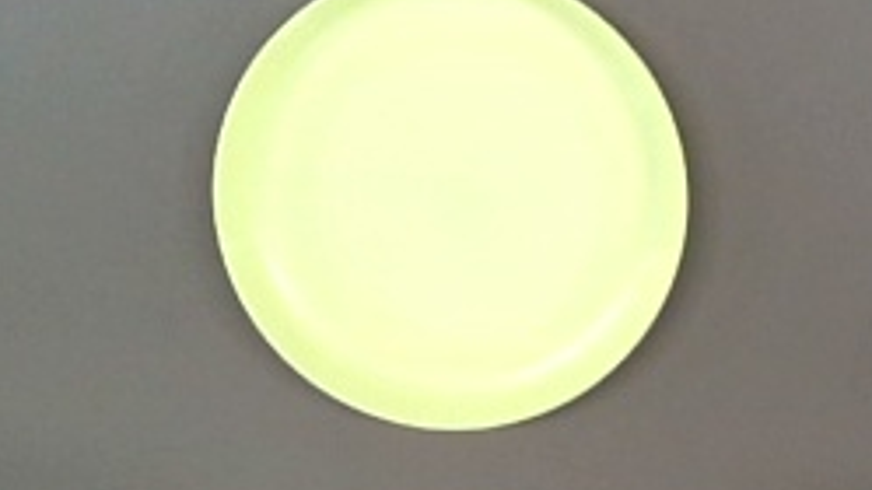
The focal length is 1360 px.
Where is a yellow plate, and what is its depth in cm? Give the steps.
Pixel: (446, 176)
Edge pixels: (283, 28), (617, 362)
Apparent size = sqrt((617 - 283)^2 + (362 - 28)^2) = 472 px
True size: about 18.5 cm
Depth = focal length * true size / apparent size = 1360 * 18.5 / 472 = 53.3 cm
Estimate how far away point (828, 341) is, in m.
0.560
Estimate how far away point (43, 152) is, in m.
0.541
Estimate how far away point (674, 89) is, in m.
0.541
